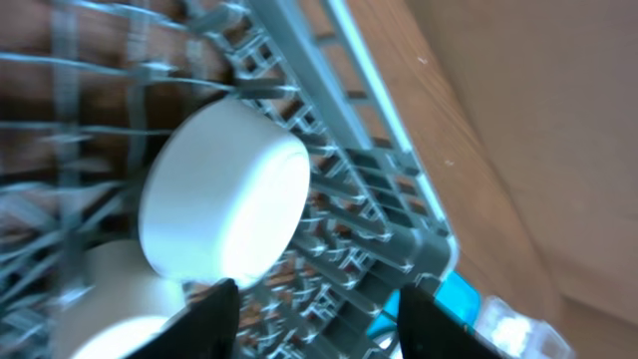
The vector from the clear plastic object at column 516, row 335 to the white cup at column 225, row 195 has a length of 818 mm.
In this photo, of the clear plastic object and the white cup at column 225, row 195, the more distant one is the clear plastic object.
